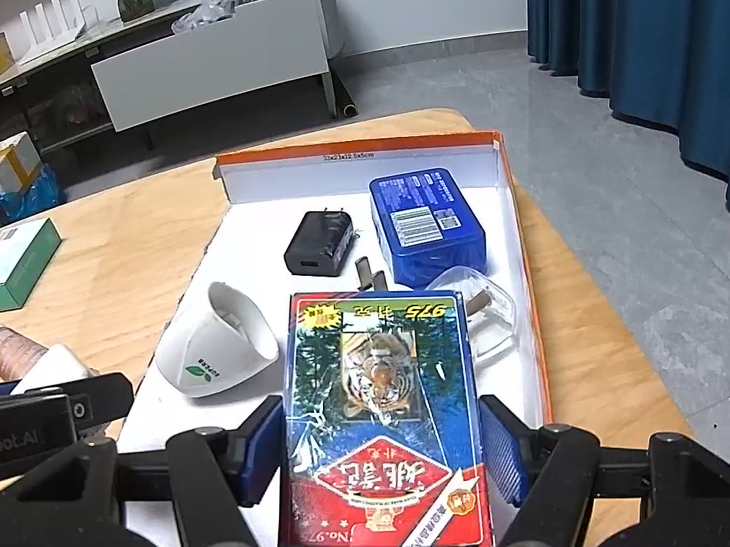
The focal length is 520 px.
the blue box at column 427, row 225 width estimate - 60 millimeters
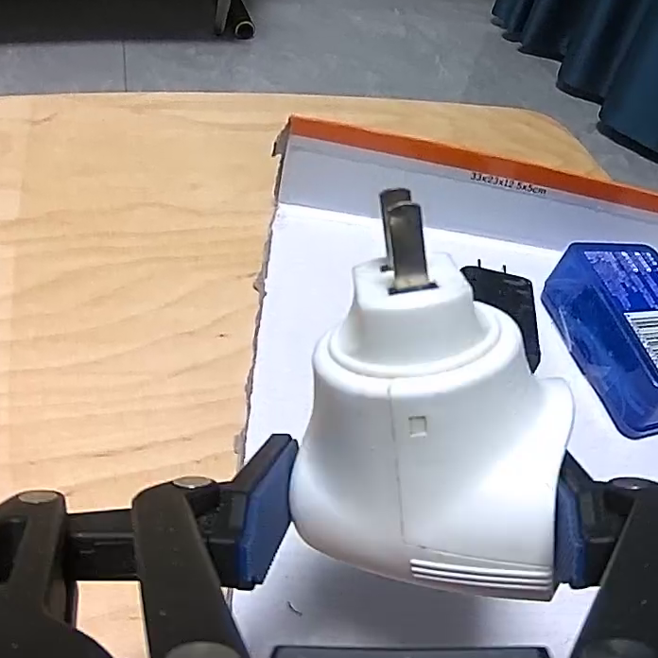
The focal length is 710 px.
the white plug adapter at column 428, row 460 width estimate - 49 millimeters
